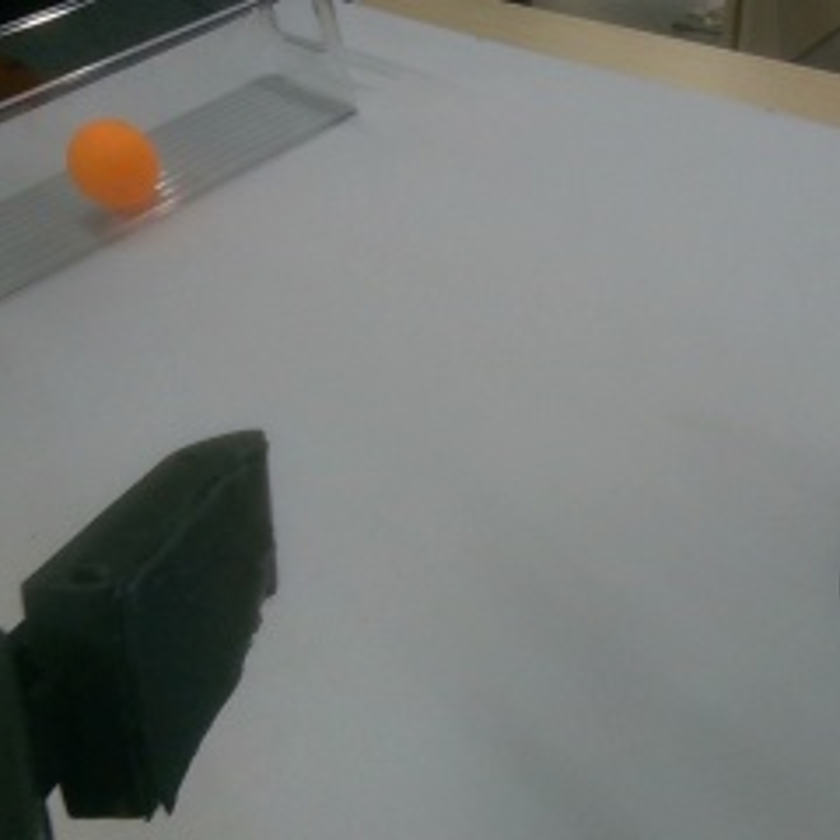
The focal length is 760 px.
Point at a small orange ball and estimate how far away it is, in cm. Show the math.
Position in the image: (110, 148)
Edges: (113, 120), (113, 208)
Size in pixels = 208 - 120 = 88 px
Real size ≈ 3.9 cm
Distance from the camera = focal length * real size / size in pixels = 760 * 3.9 / 88 = 33.7 cm
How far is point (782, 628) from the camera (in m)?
0.192
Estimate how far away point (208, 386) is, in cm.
28.4
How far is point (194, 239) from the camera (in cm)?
35.6
